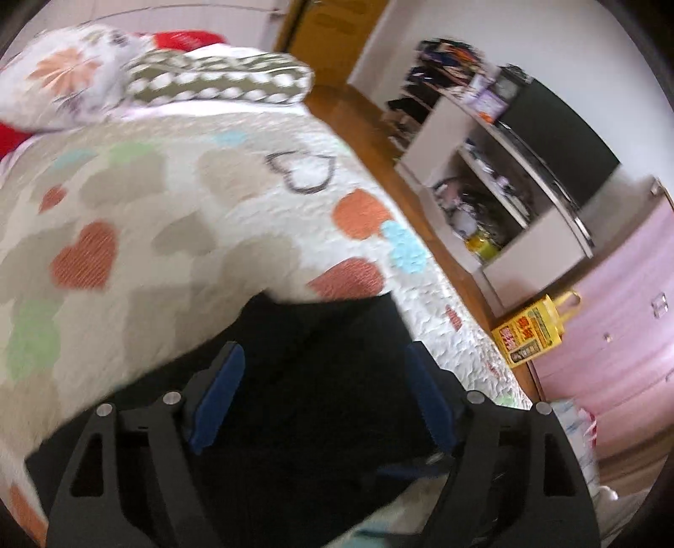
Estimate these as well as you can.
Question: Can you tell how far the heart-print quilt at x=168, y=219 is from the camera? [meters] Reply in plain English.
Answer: The distance between the lens and the heart-print quilt at x=168, y=219 is 0.244 meters.

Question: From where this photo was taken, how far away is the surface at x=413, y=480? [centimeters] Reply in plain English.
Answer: Along the camera's viewing axis, the surface at x=413, y=480 is 17.8 centimeters out.

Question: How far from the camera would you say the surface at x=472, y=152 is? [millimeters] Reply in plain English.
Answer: Looking through the camera, the surface at x=472, y=152 is about 1175 millimeters away.

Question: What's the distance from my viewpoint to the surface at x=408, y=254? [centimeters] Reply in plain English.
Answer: Looking through the camera, the surface at x=408, y=254 is about 35.5 centimeters away.

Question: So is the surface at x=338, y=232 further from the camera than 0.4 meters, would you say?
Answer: No.

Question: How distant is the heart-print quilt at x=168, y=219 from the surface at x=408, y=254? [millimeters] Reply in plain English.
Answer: The actual distance between the surface at x=408, y=254 and the heart-print quilt at x=168, y=219 is close to 313 millimeters.

